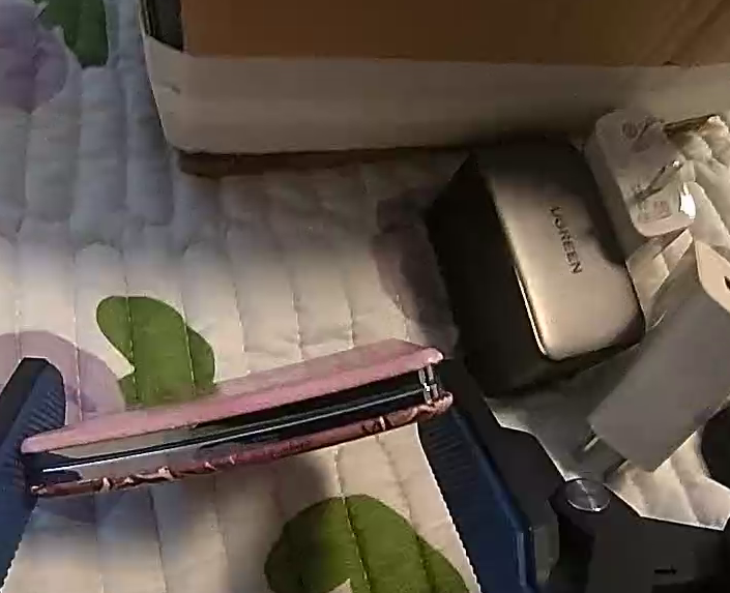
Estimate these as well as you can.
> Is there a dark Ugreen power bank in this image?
Yes
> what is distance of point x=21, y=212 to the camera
6.0 inches
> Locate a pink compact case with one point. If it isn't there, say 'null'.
x=237, y=413
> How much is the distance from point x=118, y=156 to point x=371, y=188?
3.1 inches
